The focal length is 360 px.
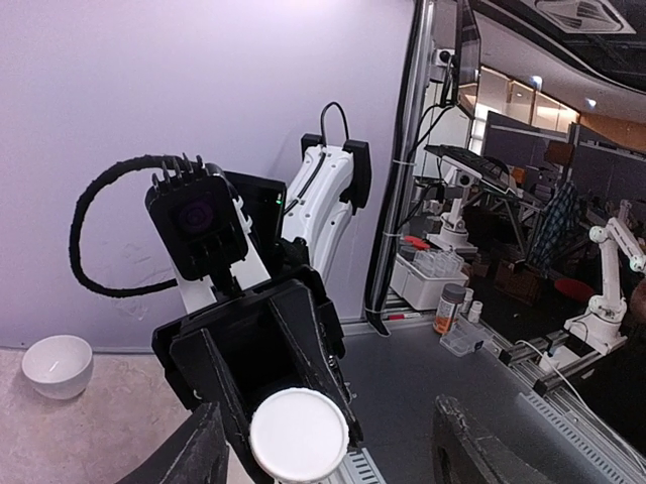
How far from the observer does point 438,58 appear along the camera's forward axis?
59.9cm

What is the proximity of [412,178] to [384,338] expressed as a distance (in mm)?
329

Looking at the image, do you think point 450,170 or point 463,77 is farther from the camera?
point 450,170

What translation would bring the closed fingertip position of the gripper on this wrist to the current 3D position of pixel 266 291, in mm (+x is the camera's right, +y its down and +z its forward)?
(-30, -26, 84)

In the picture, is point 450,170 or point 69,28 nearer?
point 69,28

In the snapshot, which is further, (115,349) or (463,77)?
(115,349)

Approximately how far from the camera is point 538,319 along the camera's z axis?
2.49 m

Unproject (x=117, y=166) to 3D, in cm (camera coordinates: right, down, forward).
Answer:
(-10.1, -3.7, 15.2)

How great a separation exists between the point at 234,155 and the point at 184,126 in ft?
0.33

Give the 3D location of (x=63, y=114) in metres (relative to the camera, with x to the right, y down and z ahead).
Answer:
(-0.424, -0.208, 0.445)

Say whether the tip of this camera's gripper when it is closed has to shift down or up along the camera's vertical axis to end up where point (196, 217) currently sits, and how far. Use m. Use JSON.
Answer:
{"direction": "up", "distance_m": 0.061}

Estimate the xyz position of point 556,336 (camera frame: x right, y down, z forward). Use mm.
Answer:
(571, 231, 729)

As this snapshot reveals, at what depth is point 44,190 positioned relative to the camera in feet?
1.55

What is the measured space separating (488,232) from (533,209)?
662mm

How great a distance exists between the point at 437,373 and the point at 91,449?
590 mm

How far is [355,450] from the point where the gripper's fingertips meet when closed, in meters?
0.42

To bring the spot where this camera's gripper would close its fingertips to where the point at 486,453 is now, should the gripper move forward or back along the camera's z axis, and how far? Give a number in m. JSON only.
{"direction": "back", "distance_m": 0.032}

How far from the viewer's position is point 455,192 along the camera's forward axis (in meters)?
0.79

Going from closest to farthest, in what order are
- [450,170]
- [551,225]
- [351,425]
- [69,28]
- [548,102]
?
[351,425], [69,28], [450,170], [551,225], [548,102]

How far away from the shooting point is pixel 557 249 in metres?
2.59

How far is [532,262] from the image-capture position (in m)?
2.80

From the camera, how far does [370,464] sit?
1.360 feet

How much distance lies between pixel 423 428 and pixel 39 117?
2.602 feet

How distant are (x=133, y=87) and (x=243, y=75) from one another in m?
0.18

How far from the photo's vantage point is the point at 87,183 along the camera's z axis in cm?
50.0

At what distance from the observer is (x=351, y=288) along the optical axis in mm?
751

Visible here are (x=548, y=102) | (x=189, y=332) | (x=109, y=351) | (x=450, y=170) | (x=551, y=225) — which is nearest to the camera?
(x=189, y=332)
